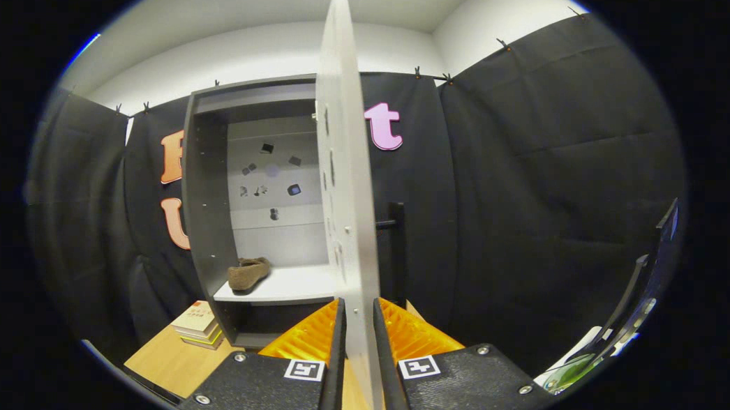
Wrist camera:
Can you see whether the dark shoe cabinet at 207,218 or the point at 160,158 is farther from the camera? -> the point at 160,158
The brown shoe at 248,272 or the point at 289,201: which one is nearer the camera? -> the brown shoe at 248,272
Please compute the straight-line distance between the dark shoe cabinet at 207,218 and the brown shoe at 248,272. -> approximately 21.0 centimetres
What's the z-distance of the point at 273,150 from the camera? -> approximately 76.9 centimetres
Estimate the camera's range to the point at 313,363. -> approximately 6.5 centimetres
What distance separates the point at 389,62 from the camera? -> approximately 119.6 centimetres
